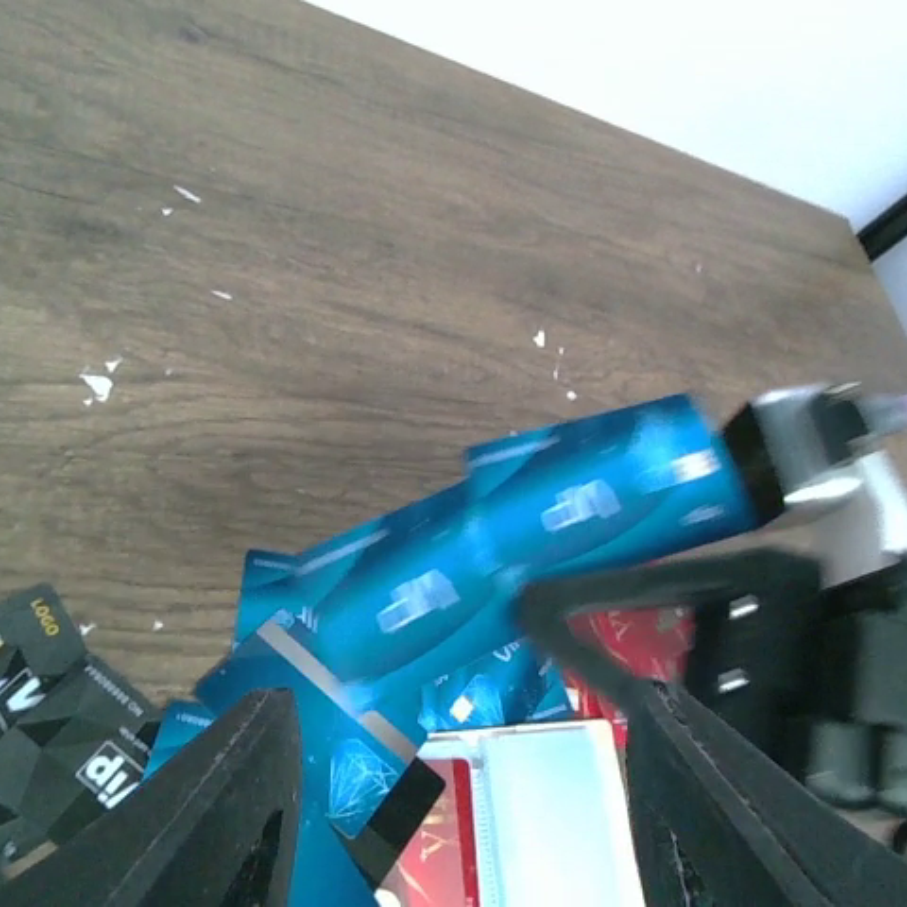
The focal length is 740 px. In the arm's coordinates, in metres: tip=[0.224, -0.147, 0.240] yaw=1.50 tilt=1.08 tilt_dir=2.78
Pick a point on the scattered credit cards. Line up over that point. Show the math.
Scattered credit cards: at (25, 781)
Going straight down, the gripper lands at: (175, 860)
Offset right in the picture ≈ -0.055 m
Offset up in the picture ≈ 0.023 m
Picture right, in the arm's axes = (cos(yaw), sin(yaw)) = (cos(1.50), sin(1.50)) = (0.071, 0.997)
Picture up, in the arm's axes = (-sin(yaw), cos(yaw)) = (-0.997, 0.071)
Move = offset right × picture right + offset up × picture up = -0.055 × (0.071, 0.997) + 0.023 × (-0.997, 0.071) = (-0.027, -0.053) m
New position = tip + move = (0.224, -0.147) + (-0.027, -0.053) = (0.197, -0.200) m
Length of the move = √((-0.027)² + (-0.053)²) = 0.059 m
Lined up before moving (within 0.02 m)? 0.059 ≥ 0.02, so no
